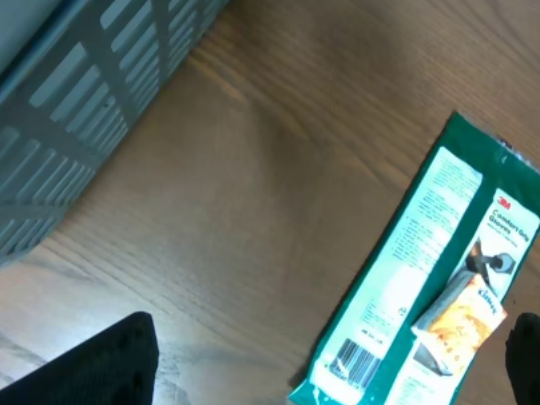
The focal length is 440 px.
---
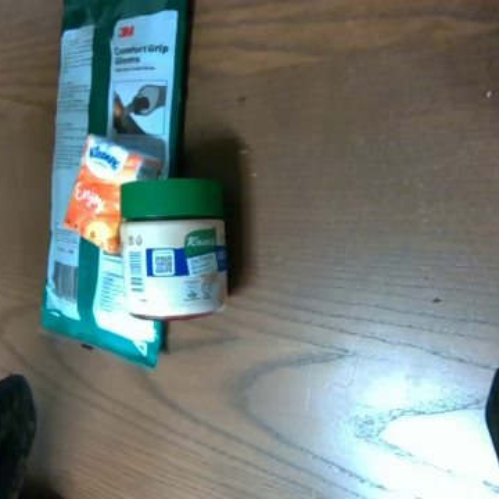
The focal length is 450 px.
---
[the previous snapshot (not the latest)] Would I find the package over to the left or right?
right
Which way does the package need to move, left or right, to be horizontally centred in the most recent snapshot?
right
